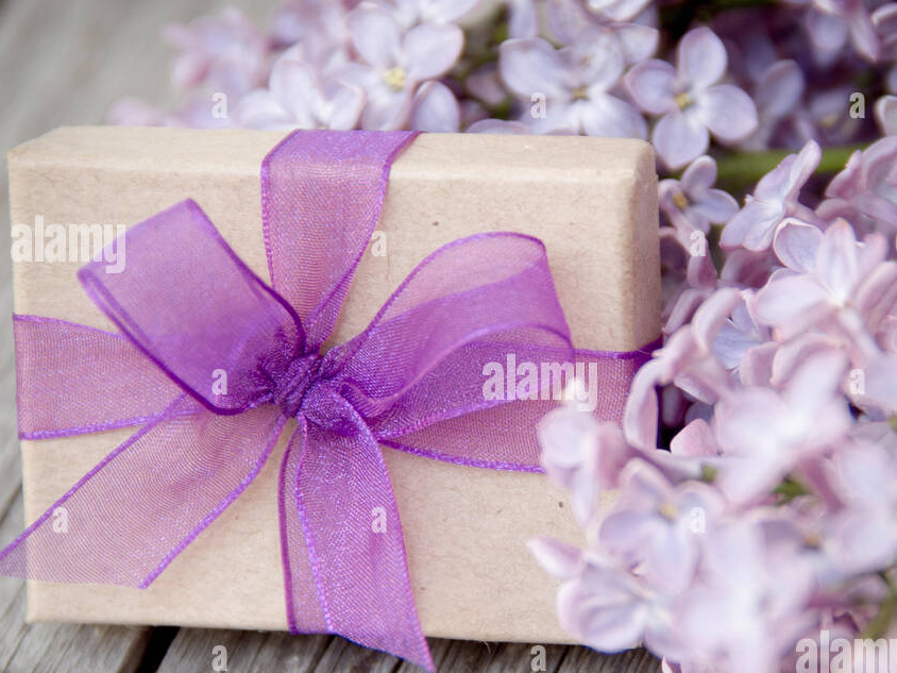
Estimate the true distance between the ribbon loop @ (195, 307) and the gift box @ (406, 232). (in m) It's about 0.030 m.
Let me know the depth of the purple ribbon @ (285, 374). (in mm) Approximately 227 mm.
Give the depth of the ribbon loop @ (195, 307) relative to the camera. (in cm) Estimated at 22.1 cm.
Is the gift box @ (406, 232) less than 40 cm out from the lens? Yes
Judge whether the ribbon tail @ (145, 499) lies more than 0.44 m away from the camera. No
